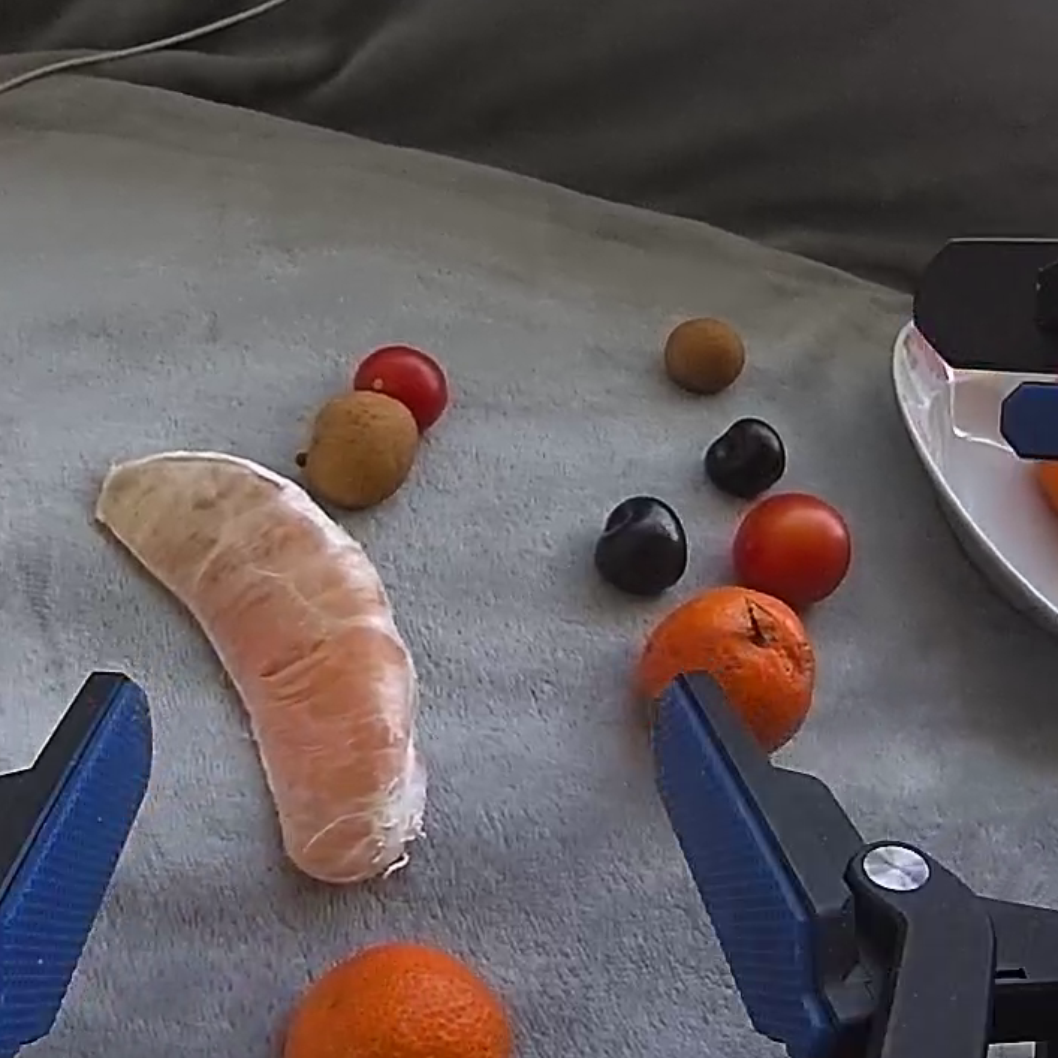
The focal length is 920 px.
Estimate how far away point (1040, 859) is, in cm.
18.4
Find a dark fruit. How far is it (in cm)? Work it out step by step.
Pixel: (641, 549)
Edge pixels: (625, 590), (665, 503)
Size in pixels = √((665 - 625)² + (590 - 503)²) = 96 px
Actual size ≈ 2.4 cm
Depth = focal length × actual size / size in pixels = 920 × 2.4 / 96 = 23.0 cm
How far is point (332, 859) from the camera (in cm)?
15.5
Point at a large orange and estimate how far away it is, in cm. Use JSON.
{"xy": [740, 638], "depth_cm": 18.8}
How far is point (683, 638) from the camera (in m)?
0.19
